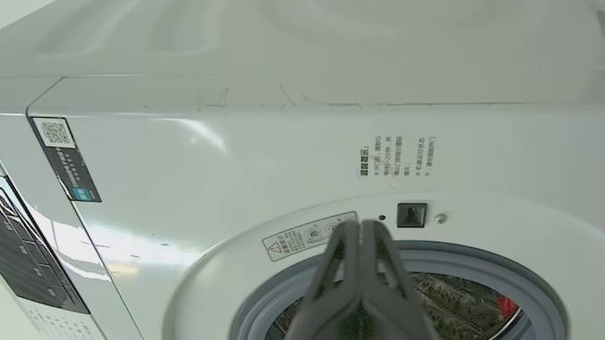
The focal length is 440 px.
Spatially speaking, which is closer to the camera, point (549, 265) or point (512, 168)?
point (512, 168)

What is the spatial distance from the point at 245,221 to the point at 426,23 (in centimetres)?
23.4

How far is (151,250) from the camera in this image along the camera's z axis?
349mm

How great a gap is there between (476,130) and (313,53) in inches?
5.59

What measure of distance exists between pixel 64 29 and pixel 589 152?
17.39 inches

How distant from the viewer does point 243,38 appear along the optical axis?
0.380 meters

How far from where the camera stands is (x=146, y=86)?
0.307 meters

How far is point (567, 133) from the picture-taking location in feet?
0.834

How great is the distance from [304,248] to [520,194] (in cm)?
17.1

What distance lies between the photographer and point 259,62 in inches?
13.13

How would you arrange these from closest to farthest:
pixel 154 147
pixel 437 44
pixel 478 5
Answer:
pixel 154 147 < pixel 437 44 < pixel 478 5

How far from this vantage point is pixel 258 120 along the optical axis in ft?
0.903

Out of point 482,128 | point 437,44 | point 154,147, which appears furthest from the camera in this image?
point 437,44

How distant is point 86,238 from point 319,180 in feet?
0.623

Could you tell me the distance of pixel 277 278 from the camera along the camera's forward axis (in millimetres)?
383

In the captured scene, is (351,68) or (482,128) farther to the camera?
(351,68)

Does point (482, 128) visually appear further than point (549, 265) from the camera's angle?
No

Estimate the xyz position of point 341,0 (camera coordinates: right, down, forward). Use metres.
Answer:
(0.042, -0.177, 0.476)

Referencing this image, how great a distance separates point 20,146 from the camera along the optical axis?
1.014 feet

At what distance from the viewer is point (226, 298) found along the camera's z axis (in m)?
0.401

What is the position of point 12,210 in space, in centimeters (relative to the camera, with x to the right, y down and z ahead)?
(-21.4, 3.0, 34.8)

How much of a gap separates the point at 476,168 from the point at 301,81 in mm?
127

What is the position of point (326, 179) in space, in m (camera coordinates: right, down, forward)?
(0.016, 0.006, 0.293)
